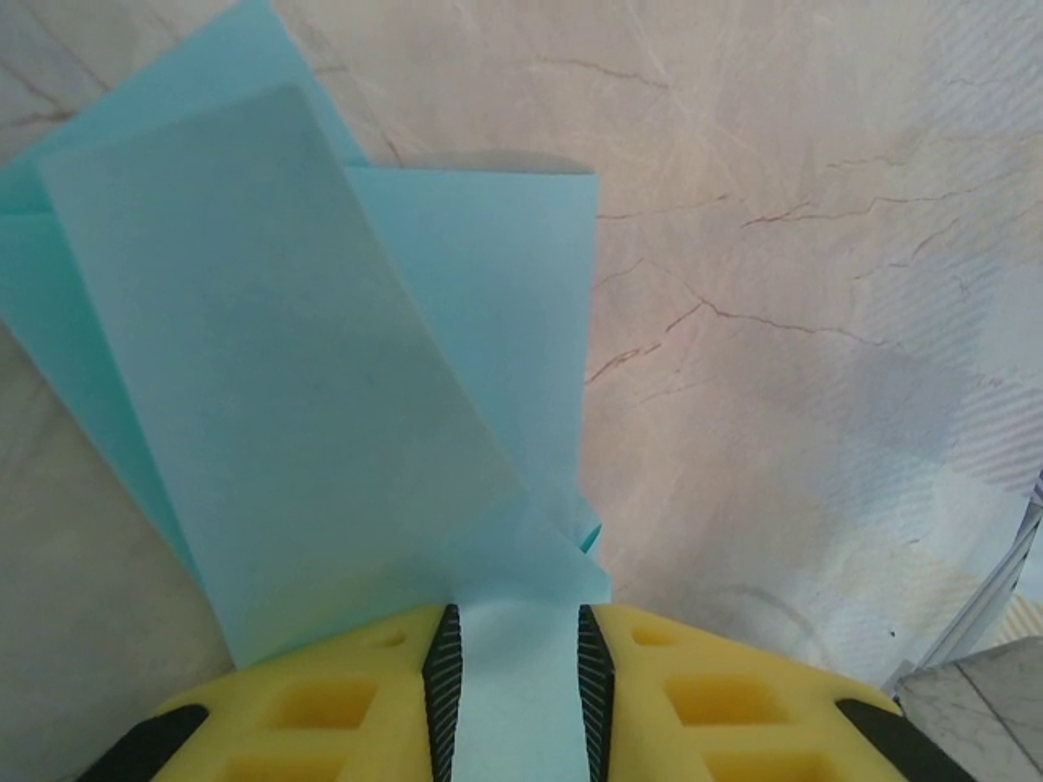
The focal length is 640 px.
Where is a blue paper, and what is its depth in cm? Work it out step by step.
Location: (299, 399)
Endpoints: (137, 417), (412, 307)
Size in the image = sqrt((412 - 137)**2 + (417 - 307)**2) = 296 px
Actual size ~ 3.0 cm
Distance = focal length * actual size / size in the image = 640 * 3.0 / 296 = 6.5 cm
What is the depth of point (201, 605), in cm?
6.8
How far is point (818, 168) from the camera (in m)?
0.121
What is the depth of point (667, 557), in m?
0.131
